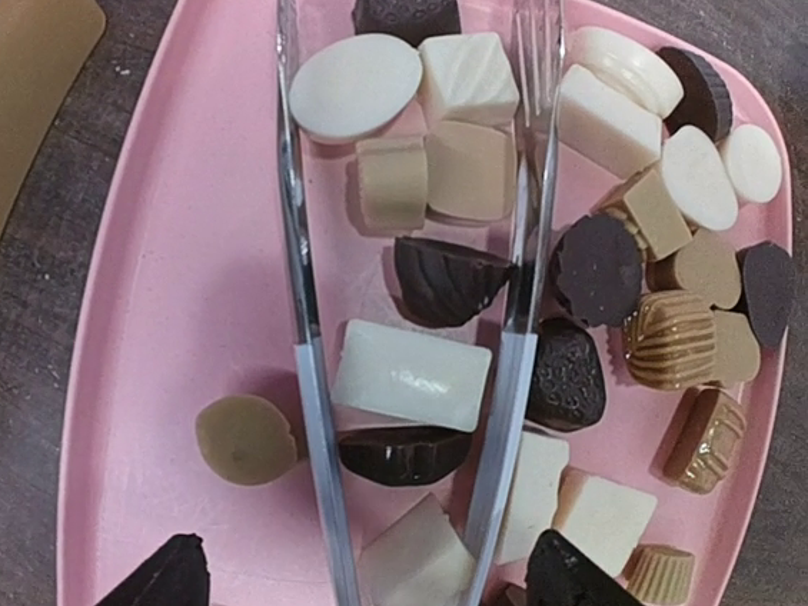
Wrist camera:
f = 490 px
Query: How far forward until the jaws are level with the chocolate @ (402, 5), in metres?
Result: 0.082 m forward.
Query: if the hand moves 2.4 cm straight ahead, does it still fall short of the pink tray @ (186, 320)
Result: yes
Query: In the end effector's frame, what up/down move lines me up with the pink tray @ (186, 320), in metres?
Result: The gripper should go 0.031 m up.
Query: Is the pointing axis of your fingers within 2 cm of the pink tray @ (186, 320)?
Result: no
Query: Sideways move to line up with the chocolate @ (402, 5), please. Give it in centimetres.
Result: Around 1.1 cm right.
